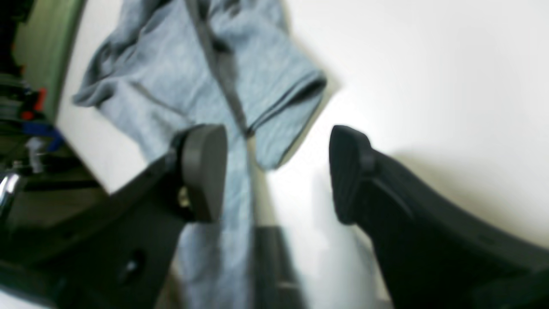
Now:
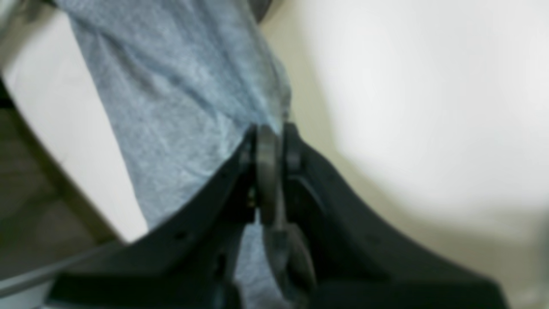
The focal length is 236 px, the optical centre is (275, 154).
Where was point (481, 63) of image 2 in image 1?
[487, 150]
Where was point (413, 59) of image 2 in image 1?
[425, 149]
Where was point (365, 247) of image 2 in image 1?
on the gripper
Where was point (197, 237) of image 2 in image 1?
on the gripper
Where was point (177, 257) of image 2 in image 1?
on the gripper
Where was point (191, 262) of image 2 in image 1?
on the gripper
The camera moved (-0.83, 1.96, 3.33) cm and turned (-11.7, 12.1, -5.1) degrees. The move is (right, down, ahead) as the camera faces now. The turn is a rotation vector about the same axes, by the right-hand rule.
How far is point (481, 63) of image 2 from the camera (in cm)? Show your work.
Same point in image 1: (487, 150)
Lens distortion: small
With the camera's turn undone = (487, 150) rotated by (11.7, -12.1, 5.1) degrees = (414, 120)
Disparity in x = 414 − 481 = -67 px
Pixels from centre = 414 − 275 = 139 px
Depth = (focal length × move right − pixels from centre × move ahead) ÷ disparity = (236 × (-0.83) − 139 × 3.33) ÷ (-67) = (-195.88 − 462.87) ÷ (-67) = -658.75 ÷ (-67) = 9.8 cm
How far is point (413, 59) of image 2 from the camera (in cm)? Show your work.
Same point in image 1: (425, 149)
Lens distortion: small
With the camera's turn undone = (425, 149) rotated by (11.7, -12.1, 5.1) degrees = (366, 113)
Disparity in y = 113 − 59 = 54 px
Pixels from centre = 113 − 154 = -41 px
Depth = (focal length × move down − pixels from centre × move ahead) ÷ disparity = (236 × 1.96 − (-41) × 3.33) ÷ 54 = (462.56 − (-136.53)) ÷ 54 = 599.09 ÷ 54 = 11.1 cm
